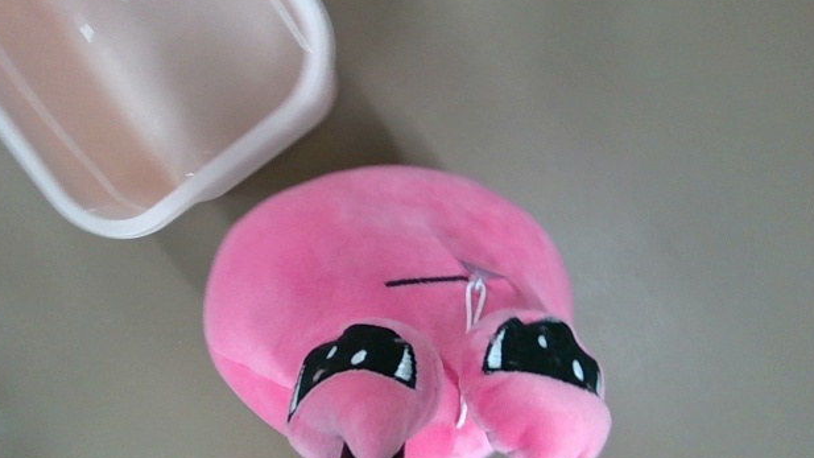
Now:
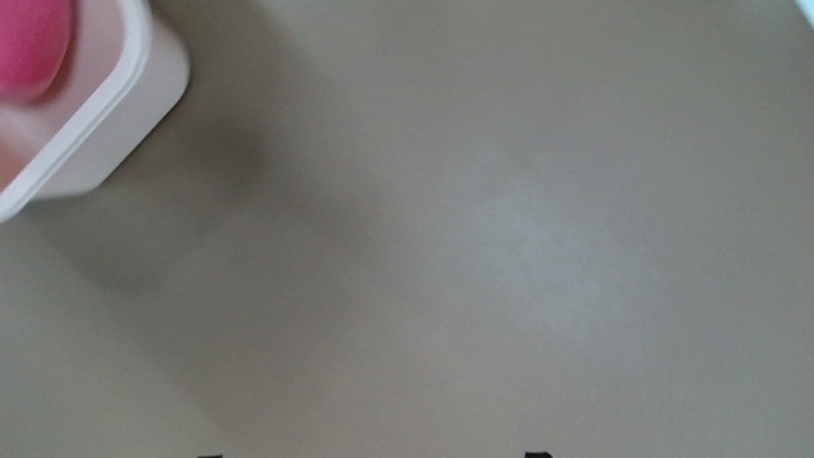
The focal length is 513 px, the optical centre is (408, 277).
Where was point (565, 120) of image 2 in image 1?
[720, 208]
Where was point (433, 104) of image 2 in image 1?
[584, 168]
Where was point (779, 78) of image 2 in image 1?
out of view
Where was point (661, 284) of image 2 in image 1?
[786, 394]
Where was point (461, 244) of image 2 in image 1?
[582, 315]
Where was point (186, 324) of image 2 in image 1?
hidden
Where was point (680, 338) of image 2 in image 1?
[794, 453]
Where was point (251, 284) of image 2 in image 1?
hidden
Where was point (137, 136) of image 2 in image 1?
[278, 151]
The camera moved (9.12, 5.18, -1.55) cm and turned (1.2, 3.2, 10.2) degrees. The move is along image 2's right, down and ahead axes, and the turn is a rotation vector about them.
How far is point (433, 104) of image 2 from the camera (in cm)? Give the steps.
In image 1: (584, 168)
Lens distortion: small
With the camera's turn undone = (584, 168) rotated by (-1.2, -3.2, -10.2) degrees = (531, 155)
Disparity in x = 531 − 433 = 98 px
Pixels from centre = 531 − 408 = 123 px
Depth = (focal length × move right − pixels from centre × move ahead) ÷ disparity = (513 × 9.12 − 123 × (-1.55)) ÷ 98 = (4678.56 − (-190.65)) ÷ 98 = 4869.21 ÷ 98 = 49.7 cm
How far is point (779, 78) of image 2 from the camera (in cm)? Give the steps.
In image 1: out of view, so can't triangulate
Depth ≈ 47.9 cm
